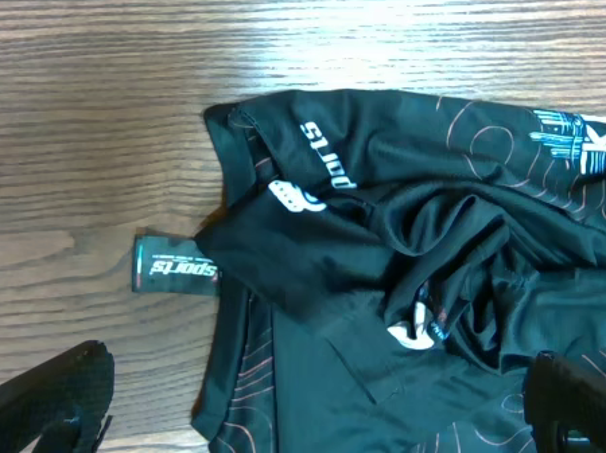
Find the true width of the small dark tag. I need it in centimetres.
approx. 2.9 centimeters
How much does the small dark tag measure along its longest side? I need it in centimetres.
approx. 4.2 centimeters
How far does the camera sit from the small dark tag? I need it in centimetres.
approx. 22.4 centimeters
What distance is the cloth seen at x=453, y=235 from the camera at? I need it in centimetres.
approx. 22.2 centimeters
